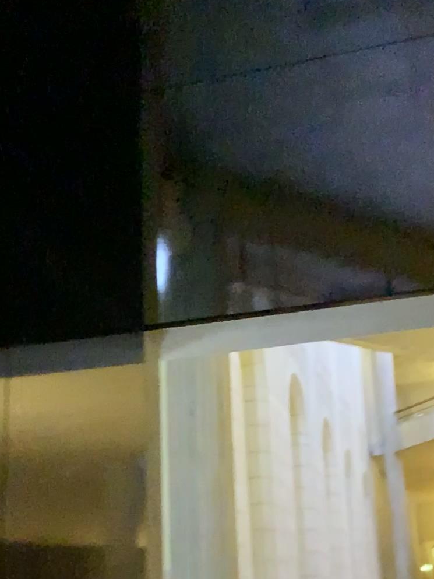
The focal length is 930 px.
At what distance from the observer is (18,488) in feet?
6.36

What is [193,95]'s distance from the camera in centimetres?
186

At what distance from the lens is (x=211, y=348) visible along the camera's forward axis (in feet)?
9.87

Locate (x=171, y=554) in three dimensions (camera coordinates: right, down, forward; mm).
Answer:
(-140, 813, 2808)

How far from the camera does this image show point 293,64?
67.4 inches

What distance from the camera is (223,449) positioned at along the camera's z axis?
298 cm

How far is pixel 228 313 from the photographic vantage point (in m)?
3.00

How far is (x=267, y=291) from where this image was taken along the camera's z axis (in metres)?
3.06

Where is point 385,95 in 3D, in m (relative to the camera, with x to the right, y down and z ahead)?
(0.33, -0.37, 1.82)

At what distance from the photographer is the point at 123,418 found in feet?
8.27

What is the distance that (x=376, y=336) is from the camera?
120 inches

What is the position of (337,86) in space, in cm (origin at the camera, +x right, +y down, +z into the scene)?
(23, -38, 180)
